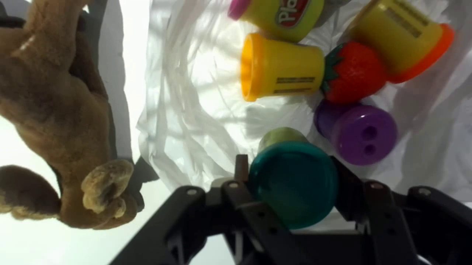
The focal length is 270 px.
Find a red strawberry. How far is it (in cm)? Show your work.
Pixel: (356, 71)
Opposite edges: (338, 46), (361, 98)
Size in the image = √((361 - 338)² + (98 - 46)²) = 57 px
Physical size ≈ 4.3 cm
Distance from the camera = focal length × physical size / size in the image = 270 × 4.3 / 57 = 20.4 cm
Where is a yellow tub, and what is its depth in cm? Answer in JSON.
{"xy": [291, 69], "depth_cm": 19.4}
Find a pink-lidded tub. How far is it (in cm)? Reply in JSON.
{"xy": [285, 16], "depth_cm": 18.3}
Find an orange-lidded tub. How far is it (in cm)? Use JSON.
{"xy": [396, 41], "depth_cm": 18.6}
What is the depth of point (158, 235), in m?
0.091
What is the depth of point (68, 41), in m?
0.170
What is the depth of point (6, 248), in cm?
30.5
